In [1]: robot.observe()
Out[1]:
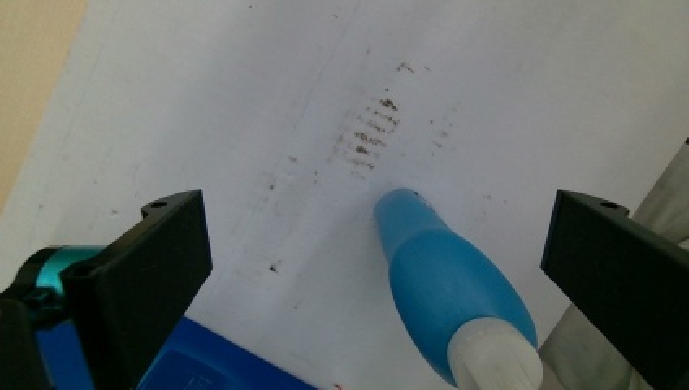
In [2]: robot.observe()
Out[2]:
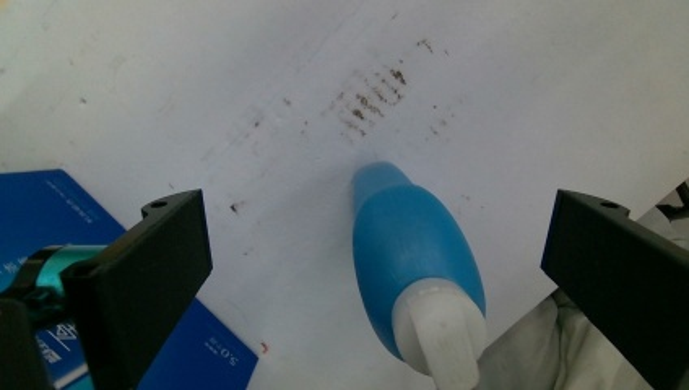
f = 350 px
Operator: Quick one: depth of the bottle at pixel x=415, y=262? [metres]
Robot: 0.140 meters
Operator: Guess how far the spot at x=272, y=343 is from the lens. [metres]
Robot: 0.329 meters
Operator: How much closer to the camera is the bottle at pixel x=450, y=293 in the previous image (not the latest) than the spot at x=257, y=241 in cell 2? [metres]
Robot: 0.162 meters
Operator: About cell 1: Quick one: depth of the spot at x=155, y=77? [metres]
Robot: 0.304 meters
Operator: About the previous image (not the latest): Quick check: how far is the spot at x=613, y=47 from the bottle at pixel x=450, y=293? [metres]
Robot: 0.279 meters
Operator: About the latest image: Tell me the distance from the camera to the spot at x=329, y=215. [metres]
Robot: 0.310 meters
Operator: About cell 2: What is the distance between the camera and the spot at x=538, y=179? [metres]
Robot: 0.304 meters
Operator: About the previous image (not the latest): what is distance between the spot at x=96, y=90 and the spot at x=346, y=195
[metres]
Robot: 0.239 meters
